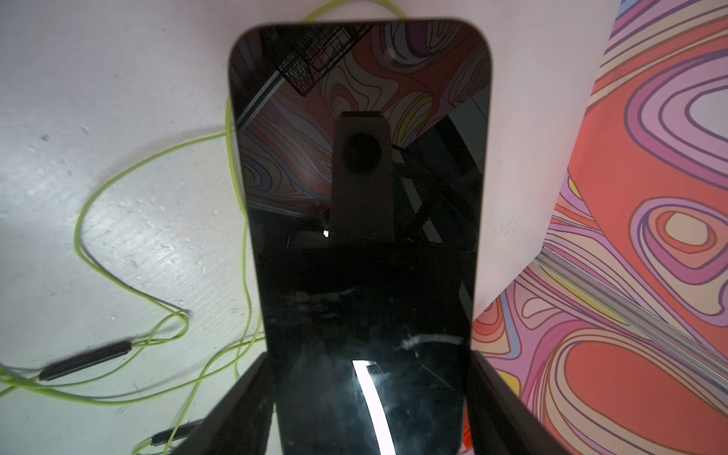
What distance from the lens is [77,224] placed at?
0.388ft

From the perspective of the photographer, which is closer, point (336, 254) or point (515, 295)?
point (336, 254)

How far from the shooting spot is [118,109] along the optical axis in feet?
0.352

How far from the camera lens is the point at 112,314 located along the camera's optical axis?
14.7cm

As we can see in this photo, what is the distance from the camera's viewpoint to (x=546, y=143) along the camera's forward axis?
36.3 centimetres

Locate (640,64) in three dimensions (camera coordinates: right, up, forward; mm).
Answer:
(364, 197, 335)

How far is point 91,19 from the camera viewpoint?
0.092 m

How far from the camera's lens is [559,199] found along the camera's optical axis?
22.31 inches

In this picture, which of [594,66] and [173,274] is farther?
[594,66]

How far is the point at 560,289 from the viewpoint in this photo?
2.211 feet

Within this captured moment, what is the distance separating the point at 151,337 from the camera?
0.166 m

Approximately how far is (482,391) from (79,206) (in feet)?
0.590

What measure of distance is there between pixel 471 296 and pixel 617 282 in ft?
2.444

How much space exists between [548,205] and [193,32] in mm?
606

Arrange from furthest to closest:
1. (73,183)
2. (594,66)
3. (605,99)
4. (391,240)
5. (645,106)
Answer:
(605,99) → (645,106) → (594,66) → (73,183) → (391,240)

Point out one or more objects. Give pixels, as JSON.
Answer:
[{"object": "black phone", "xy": [354, 196]}]

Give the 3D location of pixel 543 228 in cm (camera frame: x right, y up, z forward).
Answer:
(40.8, -0.9, 57.9)

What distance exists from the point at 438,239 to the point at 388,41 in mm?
58
